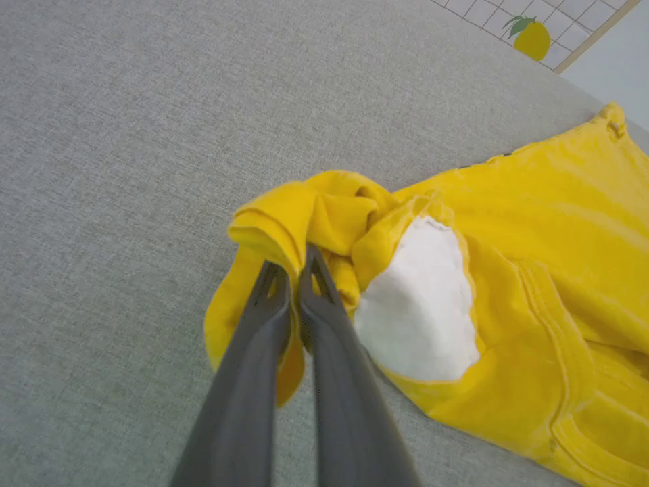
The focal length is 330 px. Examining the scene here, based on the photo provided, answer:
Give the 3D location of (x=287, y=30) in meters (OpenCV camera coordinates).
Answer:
(-0.024, -0.142, 0.212)

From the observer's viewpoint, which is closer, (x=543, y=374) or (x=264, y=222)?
(x=264, y=222)

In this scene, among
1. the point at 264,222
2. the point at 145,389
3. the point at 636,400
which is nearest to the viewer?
the point at 264,222

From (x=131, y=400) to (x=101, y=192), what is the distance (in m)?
0.089

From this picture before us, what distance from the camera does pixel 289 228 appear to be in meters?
0.094

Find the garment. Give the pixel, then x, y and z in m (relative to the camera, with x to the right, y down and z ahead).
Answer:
(526,270), at (0.098, 0.013, 0.172)

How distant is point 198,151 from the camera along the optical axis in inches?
6.24

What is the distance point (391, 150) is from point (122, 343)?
168 millimetres

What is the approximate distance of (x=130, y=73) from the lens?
162 mm

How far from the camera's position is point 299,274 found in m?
0.093

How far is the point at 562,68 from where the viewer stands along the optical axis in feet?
2.556

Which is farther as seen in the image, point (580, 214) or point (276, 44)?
point (580, 214)

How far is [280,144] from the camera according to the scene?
0.571 feet

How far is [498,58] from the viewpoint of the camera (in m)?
0.307

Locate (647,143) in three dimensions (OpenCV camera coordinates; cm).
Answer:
(31.1, -9.7, 33.9)

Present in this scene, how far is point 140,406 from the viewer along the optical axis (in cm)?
11.7

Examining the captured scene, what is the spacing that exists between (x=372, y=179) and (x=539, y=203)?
0.357 feet

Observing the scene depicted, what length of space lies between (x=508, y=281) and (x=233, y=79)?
0.179 metres
